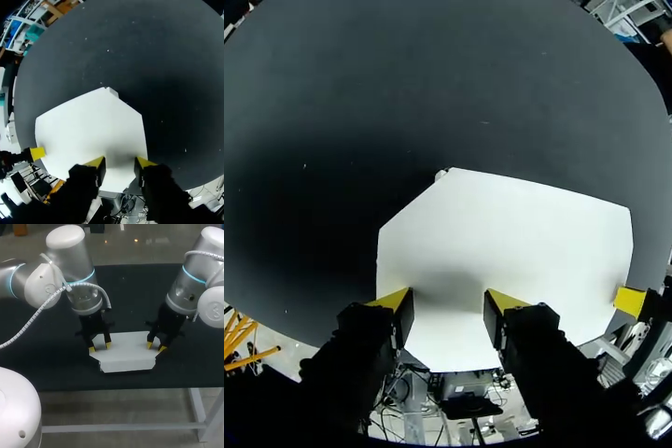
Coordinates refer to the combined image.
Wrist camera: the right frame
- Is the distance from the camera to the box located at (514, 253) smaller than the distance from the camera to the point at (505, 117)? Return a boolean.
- True
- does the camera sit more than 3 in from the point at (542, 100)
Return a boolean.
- True
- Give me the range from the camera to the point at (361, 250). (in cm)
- Approx. 14.5 cm.
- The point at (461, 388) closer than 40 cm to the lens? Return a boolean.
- False
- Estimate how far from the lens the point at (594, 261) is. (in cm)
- Approx. 13.0 cm.
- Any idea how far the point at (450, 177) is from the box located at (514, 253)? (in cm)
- Approx. 5.8 cm.
